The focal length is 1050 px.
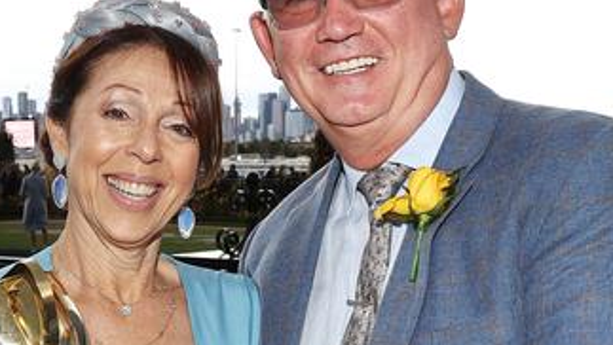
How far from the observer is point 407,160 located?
6.84 feet

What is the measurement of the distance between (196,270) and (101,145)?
0.49 m

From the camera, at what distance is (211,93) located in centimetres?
226

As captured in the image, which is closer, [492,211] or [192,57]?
[492,211]

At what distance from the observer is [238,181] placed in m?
40.9

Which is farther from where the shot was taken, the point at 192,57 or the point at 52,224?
the point at 52,224

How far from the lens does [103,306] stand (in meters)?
2.31

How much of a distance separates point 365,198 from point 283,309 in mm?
332

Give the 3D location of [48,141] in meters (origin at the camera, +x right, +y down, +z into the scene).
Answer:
(-0.58, -0.07, 2.35)

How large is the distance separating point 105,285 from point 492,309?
0.97 meters

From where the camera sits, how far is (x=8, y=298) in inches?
65.8

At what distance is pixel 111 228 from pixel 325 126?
0.50 m

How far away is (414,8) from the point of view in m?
2.11

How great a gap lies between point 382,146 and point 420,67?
0.58ft

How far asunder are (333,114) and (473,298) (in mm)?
542

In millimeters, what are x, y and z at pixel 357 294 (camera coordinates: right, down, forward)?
(95, 226, 1936)

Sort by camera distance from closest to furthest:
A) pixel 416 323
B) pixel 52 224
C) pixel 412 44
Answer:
pixel 416 323, pixel 412 44, pixel 52 224

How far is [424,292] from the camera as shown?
5.95ft

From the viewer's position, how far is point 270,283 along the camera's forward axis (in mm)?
2355

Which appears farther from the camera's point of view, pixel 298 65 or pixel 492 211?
pixel 298 65

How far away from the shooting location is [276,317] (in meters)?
2.26

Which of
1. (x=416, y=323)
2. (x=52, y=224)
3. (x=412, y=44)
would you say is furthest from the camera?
(x=52, y=224)

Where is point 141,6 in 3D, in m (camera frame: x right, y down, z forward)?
(-0.35, -0.36, 2.26)
